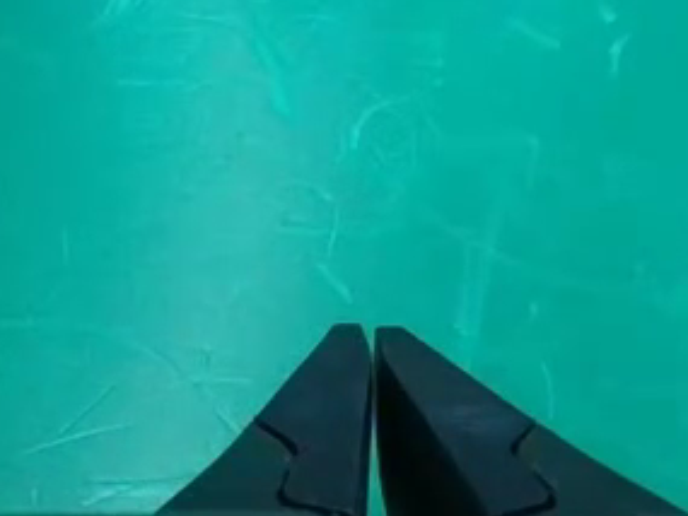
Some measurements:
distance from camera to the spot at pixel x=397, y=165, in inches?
7.5 inches
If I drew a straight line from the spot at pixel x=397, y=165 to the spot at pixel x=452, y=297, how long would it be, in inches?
1.5 inches
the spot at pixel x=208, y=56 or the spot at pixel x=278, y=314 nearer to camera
The spot at pixel x=278, y=314
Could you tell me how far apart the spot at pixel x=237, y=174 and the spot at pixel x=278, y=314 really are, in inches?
1.6 inches
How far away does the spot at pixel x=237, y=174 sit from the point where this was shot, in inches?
7.3 inches
